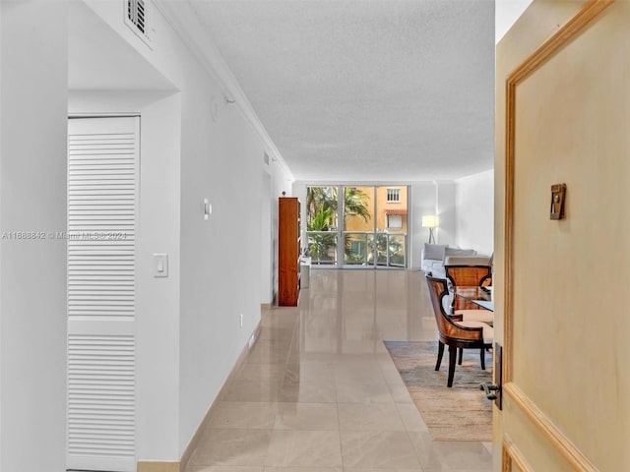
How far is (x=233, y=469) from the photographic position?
2510 mm

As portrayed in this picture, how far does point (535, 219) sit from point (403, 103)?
10.6 ft

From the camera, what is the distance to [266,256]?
664cm

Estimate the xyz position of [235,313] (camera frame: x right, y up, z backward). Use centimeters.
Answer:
(-72, -71, -403)

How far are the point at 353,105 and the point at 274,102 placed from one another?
2.44 ft

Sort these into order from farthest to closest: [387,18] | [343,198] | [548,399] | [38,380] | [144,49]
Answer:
[343,198]
[387,18]
[144,49]
[38,380]
[548,399]

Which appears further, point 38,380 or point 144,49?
point 144,49

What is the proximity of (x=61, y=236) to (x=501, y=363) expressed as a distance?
4.57 ft

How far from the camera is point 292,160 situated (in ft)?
25.8

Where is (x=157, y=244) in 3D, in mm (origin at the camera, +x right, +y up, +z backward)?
(-857, -46, -2412)

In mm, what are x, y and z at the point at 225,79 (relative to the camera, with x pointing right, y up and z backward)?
(-651, 1148, -3230)

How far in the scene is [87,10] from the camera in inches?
59.9

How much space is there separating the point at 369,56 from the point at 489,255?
284 inches

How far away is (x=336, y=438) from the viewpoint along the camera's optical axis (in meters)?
2.87

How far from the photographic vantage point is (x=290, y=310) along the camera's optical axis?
22.3ft

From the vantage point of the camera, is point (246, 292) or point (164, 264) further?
point (246, 292)

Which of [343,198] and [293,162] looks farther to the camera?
[343,198]

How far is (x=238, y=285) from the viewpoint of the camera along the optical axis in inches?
164

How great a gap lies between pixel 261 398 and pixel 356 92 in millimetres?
2616

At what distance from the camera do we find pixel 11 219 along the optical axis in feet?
3.74

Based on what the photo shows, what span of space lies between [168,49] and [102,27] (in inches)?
23.8

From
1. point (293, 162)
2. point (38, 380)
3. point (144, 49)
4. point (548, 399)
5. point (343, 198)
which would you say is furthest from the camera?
point (343, 198)

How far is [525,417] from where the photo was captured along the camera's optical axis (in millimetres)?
1149
